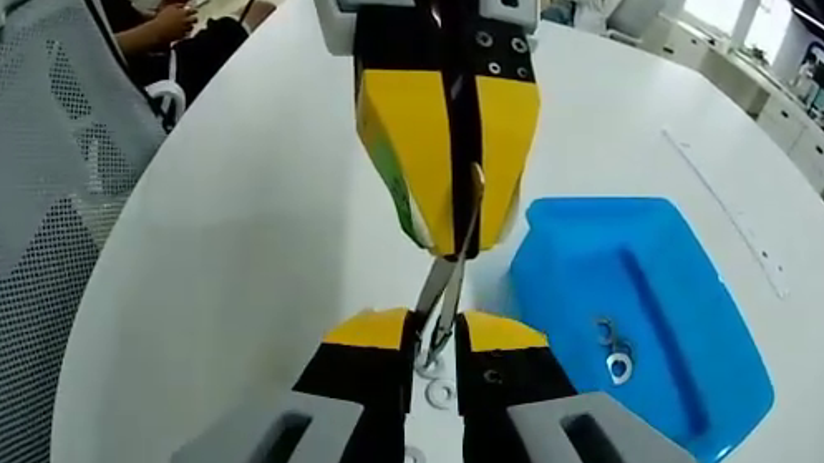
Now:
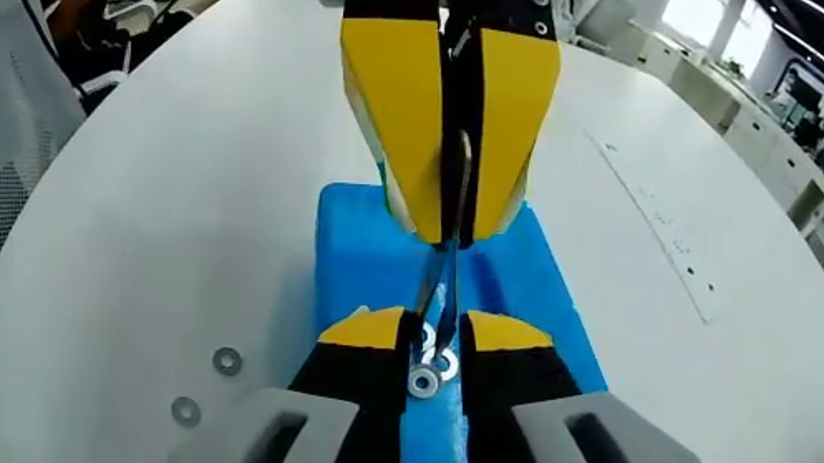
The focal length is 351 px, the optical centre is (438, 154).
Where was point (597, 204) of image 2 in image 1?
[689, 199]
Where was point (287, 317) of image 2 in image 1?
hidden
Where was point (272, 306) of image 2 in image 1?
hidden
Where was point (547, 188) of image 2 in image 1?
[651, 186]
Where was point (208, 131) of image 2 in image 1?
[331, 145]
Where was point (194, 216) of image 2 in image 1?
[352, 241]
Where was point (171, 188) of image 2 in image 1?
[310, 211]
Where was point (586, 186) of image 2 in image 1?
[677, 182]
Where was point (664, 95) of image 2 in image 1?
[707, 89]
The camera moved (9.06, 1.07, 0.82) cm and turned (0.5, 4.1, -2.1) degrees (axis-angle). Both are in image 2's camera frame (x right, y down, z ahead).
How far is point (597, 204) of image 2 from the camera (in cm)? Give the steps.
In image 1: (689, 199)
Lens distortion: too large to triangulate
Depth: about 31.8 cm
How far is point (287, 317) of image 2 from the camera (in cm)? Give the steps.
In image 1: hidden, so can't triangulate
Depth: about 16.0 cm
